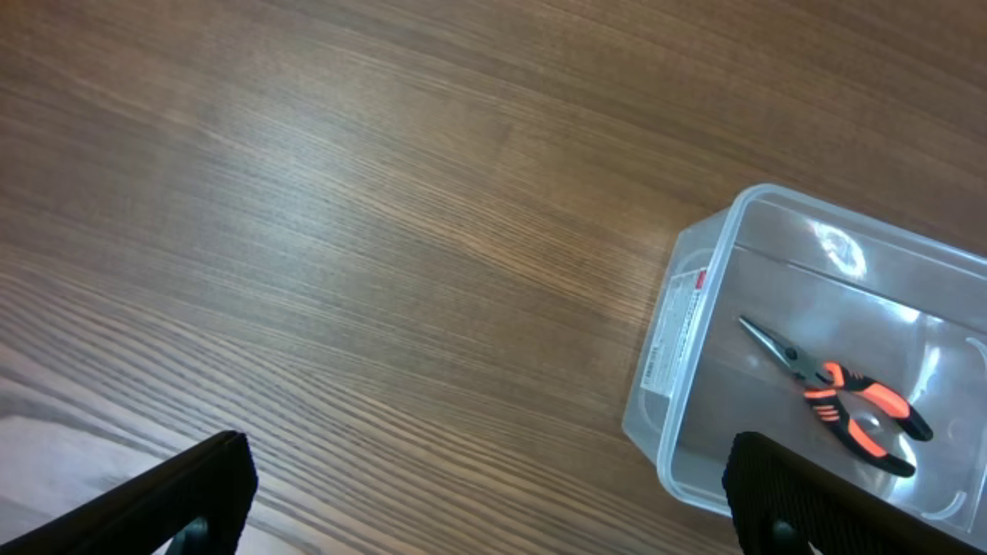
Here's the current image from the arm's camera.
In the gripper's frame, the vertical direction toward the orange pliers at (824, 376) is down.
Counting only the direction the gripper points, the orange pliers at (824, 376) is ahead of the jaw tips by 23 cm.
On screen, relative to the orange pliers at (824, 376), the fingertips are lower.
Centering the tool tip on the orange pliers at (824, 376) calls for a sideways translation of 24 cm to the right.
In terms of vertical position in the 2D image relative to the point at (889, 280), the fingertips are further down.
